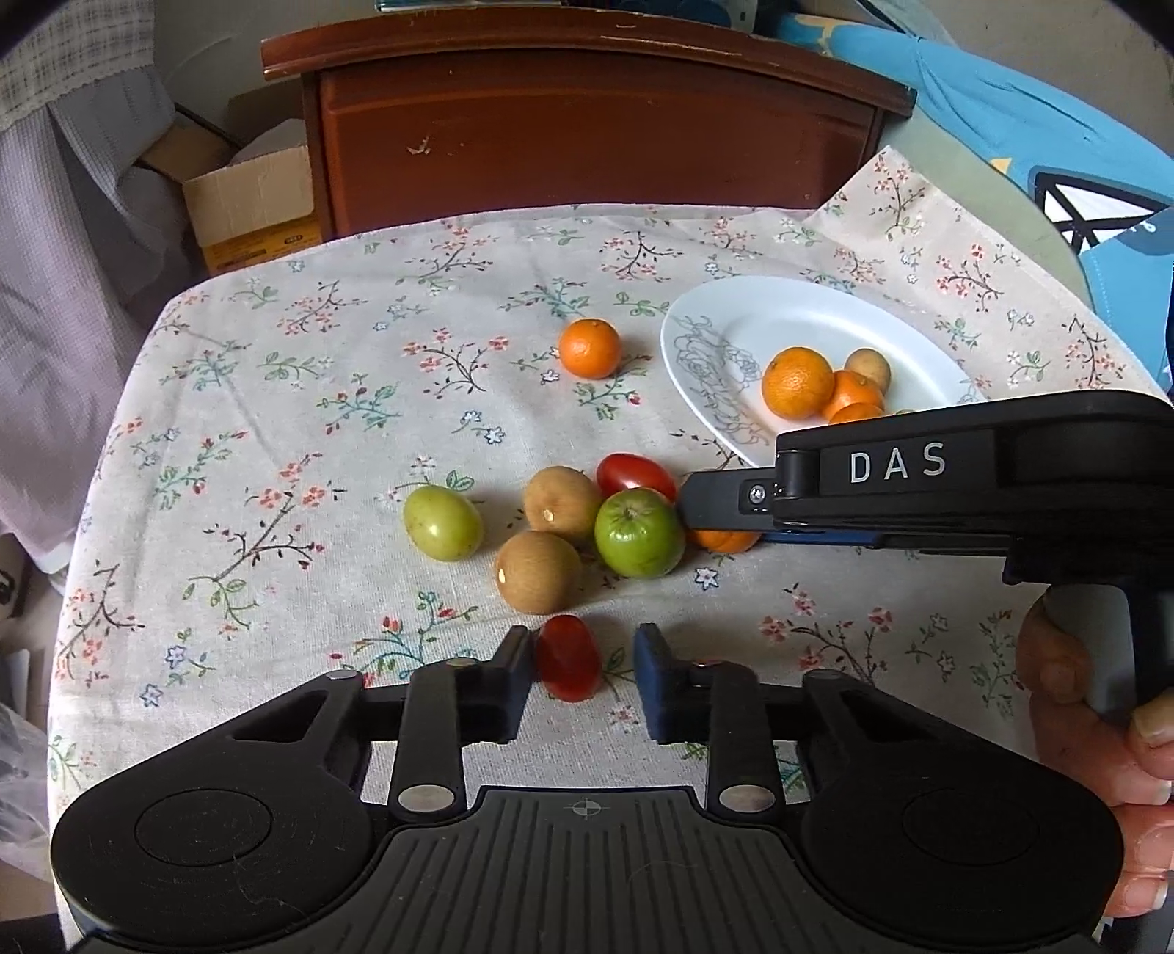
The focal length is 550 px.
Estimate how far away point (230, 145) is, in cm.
47.2
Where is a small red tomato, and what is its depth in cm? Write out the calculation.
Location: (621, 472)
Endpoints: (596, 474), (672, 479)
Size in the image = √((672 − 596)² + (479 − 474)²) = 76 px
Actual size ≈ 2.8 cm
Depth = focal length × actual size ÷ size in the image = 550 × 2.8 ÷ 76 = 20.3 cm
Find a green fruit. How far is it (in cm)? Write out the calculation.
Location: (637, 528)
Endpoints: (618, 493), (658, 576)
Size in the image = √((658 − 618)² + (576 − 493)²) = 92 px
Actual size ≈ 3.0 cm
Depth = focal length × actual size ÷ size in the image = 550 × 3.0 ÷ 92 = 17.9 cm
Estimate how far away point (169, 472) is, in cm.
20.0
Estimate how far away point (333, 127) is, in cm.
25.7
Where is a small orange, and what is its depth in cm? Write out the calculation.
Location: (588, 346)
Endpoints: (558, 348), (621, 348)
Size in the image = 621 − 558 = 63 px
Actual size ≈ 2.9 cm
Depth = focal length × actual size ÷ size in the image = 550 × 2.9 ÷ 63 = 25.3 cm
